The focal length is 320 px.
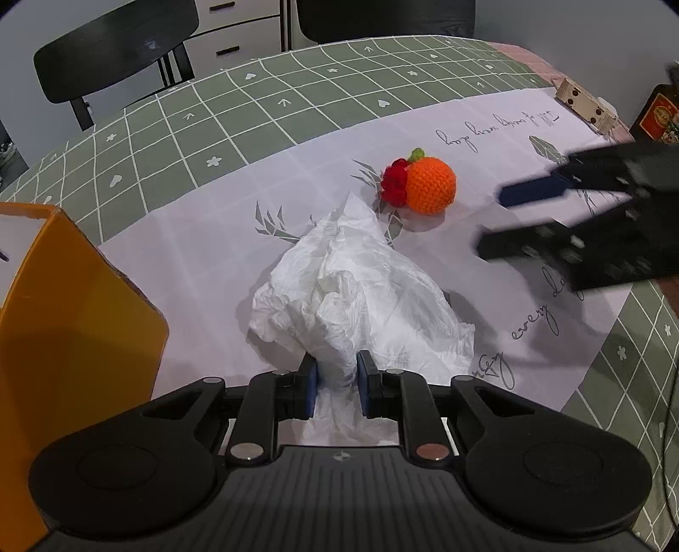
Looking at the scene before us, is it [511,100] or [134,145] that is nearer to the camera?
[134,145]

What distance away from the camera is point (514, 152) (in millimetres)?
267

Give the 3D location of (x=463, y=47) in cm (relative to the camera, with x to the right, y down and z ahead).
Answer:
(22.1, -42.1, 41.7)

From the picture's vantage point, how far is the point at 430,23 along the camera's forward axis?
439 mm

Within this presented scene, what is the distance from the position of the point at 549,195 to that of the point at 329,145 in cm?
17.4

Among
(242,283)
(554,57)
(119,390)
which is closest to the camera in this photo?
(119,390)

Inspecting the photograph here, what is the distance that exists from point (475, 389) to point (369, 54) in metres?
0.436

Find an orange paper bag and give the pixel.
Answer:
[64,340]

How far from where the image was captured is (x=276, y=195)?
21.6cm

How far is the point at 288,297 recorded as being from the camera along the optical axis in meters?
0.144

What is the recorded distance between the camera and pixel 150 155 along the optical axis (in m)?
0.236

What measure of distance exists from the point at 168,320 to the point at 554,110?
0.542 m

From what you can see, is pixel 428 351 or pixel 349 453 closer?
pixel 349 453

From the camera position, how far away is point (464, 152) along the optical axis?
0.840ft

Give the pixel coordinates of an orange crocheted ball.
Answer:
[431, 185]

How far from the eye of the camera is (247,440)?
2.46 inches

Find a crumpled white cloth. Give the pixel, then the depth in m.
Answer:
(357, 297), 0.135 m

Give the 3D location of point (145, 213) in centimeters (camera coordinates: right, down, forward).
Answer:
(-14.9, -5.3, 20.5)

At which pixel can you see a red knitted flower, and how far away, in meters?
(394, 181), 0.203 meters

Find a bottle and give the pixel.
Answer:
[656, 115]

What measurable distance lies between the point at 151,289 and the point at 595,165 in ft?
0.982

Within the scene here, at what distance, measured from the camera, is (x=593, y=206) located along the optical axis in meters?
0.243

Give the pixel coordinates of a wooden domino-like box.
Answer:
(584, 104)
